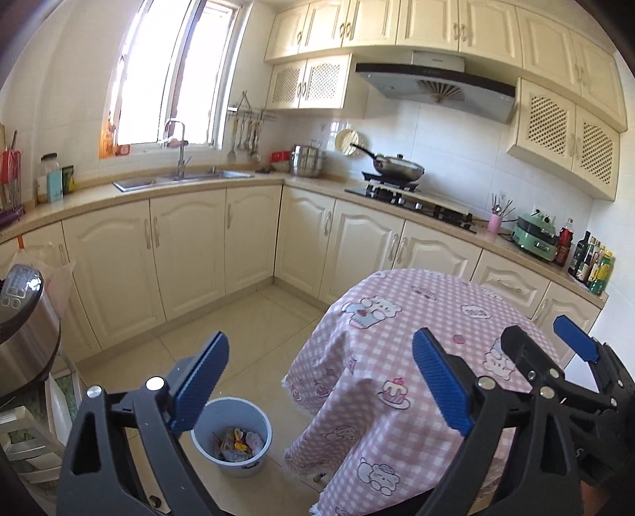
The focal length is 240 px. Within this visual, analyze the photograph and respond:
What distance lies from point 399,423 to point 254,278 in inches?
57.60

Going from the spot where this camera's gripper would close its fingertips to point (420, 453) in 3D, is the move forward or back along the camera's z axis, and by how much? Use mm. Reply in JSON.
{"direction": "forward", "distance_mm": 104}

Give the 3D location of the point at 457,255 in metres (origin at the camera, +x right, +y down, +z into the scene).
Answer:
(0.641, -0.043, 1.015)

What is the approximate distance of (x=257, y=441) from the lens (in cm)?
64.0

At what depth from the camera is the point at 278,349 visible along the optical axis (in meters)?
1.237

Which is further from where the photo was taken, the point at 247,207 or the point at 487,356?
the point at 247,207

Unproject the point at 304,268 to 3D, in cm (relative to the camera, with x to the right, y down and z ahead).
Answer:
(-9.9, 2.2, 158.8)

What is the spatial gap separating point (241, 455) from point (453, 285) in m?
0.870

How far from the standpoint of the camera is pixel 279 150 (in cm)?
200.4

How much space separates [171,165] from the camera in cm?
129.8

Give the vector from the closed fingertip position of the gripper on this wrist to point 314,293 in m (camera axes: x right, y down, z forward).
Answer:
(-0.034, 0.152, 1.469)

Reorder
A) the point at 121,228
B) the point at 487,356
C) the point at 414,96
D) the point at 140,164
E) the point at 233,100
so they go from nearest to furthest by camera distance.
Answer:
the point at 487,356 → the point at 121,228 → the point at 140,164 → the point at 414,96 → the point at 233,100

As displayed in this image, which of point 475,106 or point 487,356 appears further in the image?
point 475,106

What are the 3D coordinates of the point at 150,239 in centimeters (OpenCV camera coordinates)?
(-75.9, -11.6, 90.2)

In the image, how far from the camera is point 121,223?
2.467 ft

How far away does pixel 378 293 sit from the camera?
531 mm

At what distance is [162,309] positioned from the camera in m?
1.075

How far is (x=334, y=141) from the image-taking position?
1796 mm

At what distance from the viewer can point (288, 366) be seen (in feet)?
3.744

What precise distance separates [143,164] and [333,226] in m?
1.269

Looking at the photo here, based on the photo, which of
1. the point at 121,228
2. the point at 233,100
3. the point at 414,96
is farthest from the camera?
the point at 233,100

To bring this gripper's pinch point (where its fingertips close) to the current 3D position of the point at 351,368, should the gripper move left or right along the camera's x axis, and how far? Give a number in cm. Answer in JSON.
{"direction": "right", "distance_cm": 4.9}

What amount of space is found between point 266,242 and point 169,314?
76.7 centimetres

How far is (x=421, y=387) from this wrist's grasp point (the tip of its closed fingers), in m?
0.265

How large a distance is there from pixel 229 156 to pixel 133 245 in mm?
1132

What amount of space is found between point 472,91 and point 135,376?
219.3cm

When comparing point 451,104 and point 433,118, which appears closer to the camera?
point 451,104
